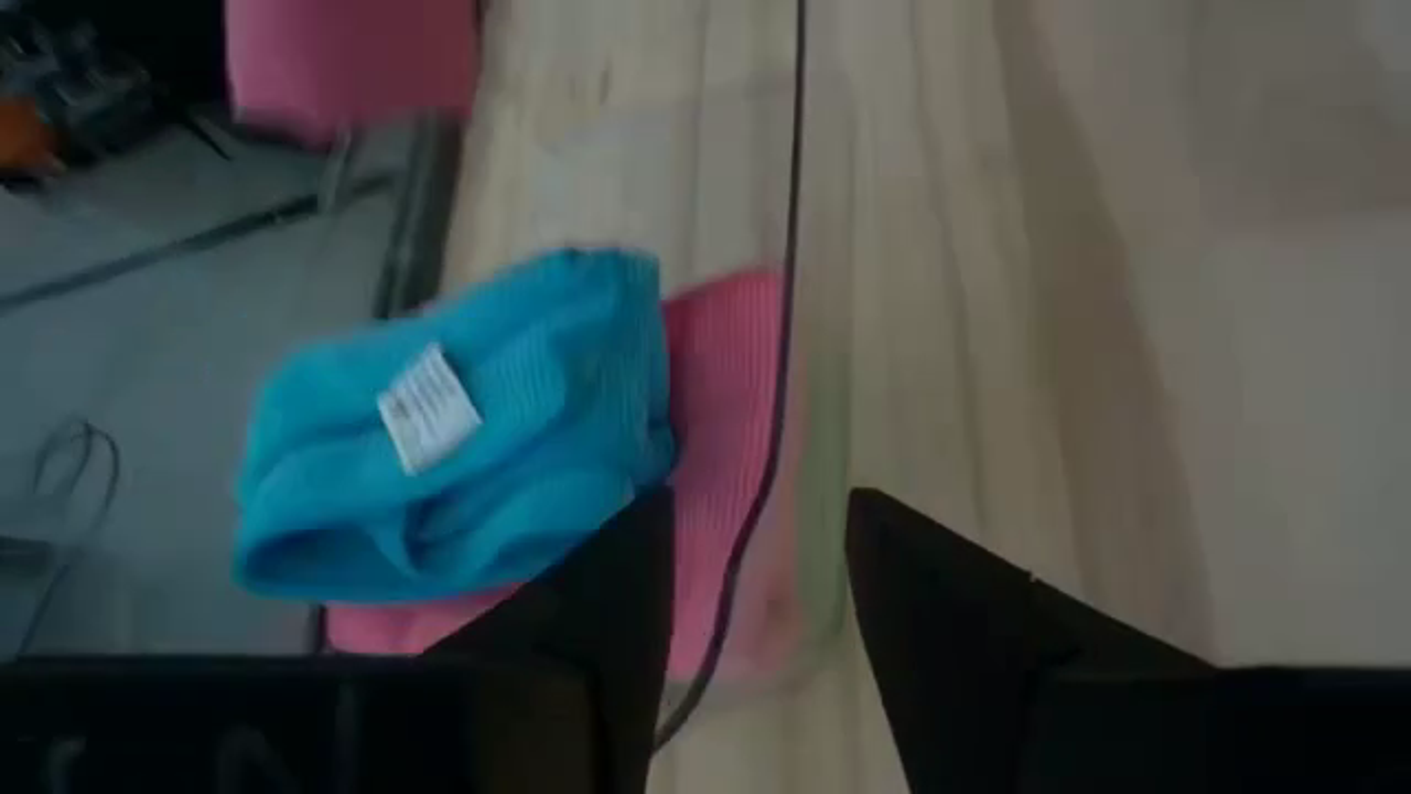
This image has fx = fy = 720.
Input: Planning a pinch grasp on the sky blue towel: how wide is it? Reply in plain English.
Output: About 2.5 inches.
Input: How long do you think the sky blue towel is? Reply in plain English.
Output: Somewhere around 4.0 inches.
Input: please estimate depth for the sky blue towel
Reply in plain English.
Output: About 6.1 inches from the camera.
